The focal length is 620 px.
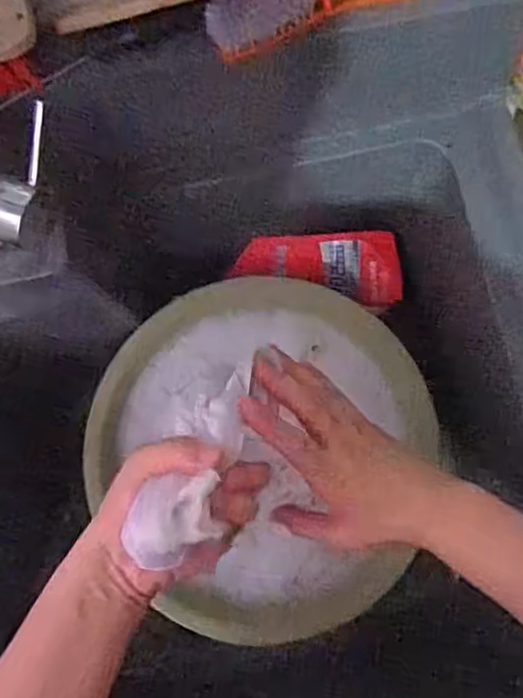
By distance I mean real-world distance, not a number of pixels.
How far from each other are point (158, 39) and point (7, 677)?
440mm

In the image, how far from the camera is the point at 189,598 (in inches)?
24.21

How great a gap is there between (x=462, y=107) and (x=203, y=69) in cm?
23.3

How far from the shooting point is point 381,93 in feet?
1.766

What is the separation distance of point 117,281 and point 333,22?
303 millimetres

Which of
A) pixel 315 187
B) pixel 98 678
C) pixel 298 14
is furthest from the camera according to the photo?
pixel 315 187

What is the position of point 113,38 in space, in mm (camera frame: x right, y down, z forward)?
(-110, -230, 453)

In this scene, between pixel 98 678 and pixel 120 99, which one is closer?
pixel 98 678

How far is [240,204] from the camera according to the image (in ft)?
2.036

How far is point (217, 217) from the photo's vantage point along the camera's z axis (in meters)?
0.619

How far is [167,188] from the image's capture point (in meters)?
0.576

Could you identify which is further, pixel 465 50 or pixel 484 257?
pixel 484 257

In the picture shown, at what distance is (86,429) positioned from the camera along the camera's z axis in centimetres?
62.7

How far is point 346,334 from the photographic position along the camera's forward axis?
26.19 inches

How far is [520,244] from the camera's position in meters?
0.545

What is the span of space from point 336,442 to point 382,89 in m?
0.321

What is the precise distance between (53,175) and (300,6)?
0.772ft

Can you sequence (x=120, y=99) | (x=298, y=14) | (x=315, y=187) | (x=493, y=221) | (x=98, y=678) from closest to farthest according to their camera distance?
(x=98, y=678) → (x=298, y=14) → (x=120, y=99) → (x=493, y=221) → (x=315, y=187)

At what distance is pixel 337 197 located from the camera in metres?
0.632

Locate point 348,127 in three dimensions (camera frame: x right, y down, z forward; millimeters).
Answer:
(82, -209, 569)

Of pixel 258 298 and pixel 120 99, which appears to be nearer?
pixel 120 99

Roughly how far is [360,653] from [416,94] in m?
0.511

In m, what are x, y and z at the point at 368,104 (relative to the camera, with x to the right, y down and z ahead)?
(0.098, -0.222, 0.548)
